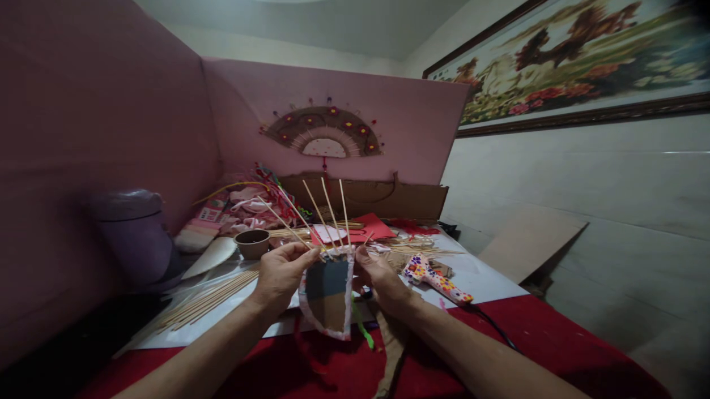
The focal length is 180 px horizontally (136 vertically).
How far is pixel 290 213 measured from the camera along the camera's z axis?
0.516m

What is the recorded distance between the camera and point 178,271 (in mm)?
293

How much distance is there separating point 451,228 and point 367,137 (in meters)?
1.538

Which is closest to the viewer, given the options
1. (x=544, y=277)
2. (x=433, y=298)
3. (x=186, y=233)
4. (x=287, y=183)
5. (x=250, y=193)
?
(x=433, y=298)

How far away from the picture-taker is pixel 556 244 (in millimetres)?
1157

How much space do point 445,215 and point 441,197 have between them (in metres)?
1.260

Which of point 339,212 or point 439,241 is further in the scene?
point 339,212

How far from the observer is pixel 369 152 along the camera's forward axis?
23.96 inches

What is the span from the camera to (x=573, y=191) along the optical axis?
3.606 feet

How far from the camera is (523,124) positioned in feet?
3.988

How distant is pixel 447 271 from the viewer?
15.48 inches

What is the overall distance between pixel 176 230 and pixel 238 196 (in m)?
0.170

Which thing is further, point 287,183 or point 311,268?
point 287,183

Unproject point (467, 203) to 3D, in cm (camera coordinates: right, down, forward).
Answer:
(95.2, 5.0, 162.0)

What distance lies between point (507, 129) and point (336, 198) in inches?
56.23

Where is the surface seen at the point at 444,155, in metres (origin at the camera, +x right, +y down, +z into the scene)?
(0.317, -0.209, 0.672)

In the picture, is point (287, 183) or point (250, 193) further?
point (287, 183)

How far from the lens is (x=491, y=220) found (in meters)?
1.454

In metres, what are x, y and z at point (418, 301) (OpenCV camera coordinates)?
(0.079, 0.172, 0.232)

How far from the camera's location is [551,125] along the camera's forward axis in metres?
1.148

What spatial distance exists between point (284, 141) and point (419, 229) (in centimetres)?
57.8

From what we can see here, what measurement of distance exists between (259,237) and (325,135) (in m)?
0.436

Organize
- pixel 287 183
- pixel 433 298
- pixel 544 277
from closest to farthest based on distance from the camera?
pixel 433 298 → pixel 287 183 → pixel 544 277
